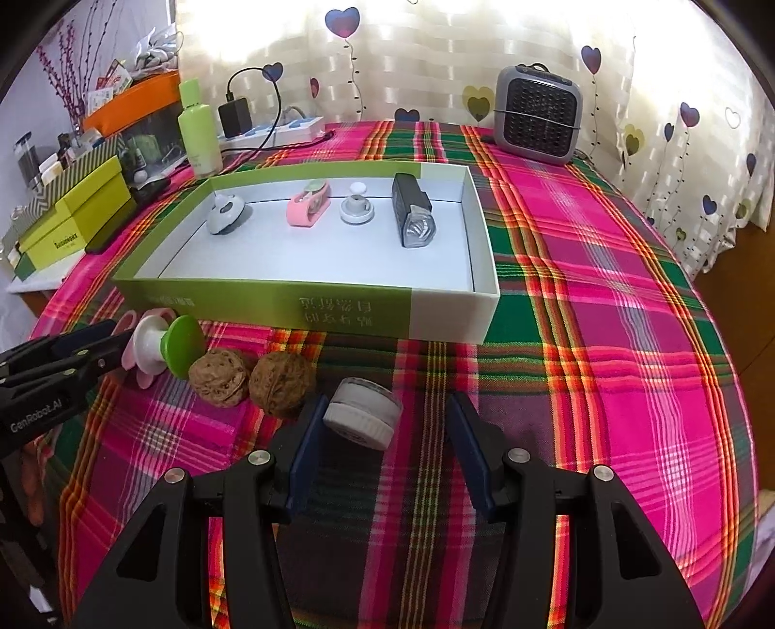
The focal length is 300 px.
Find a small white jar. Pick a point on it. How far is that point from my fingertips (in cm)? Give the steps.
Where the fingertips would meet: at (388, 406), depth ≈ 12.9 cm
Small white jar: at (361, 414), depth ≈ 10.1 cm
Forward = object depth − fingertip depth = 10.1 − 12.9 = -2.8 cm
Right of the fingertips ≈ -1.0 cm
Down from the fingertips ≈ -0.5 cm
Straight-line distance = √(forward² + right² + down²) = √((-2.8)² + (-1.0)² + (-0.5)²) = 3.0 cm
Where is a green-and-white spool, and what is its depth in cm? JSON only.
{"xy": [169, 346], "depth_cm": 11.5}
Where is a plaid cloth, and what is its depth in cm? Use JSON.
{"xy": [605, 315], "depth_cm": 15.2}
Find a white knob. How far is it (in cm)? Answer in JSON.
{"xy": [357, 208], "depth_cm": 19.9}
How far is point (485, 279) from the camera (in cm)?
14.1
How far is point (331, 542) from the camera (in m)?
0.09
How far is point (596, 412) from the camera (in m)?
0.11
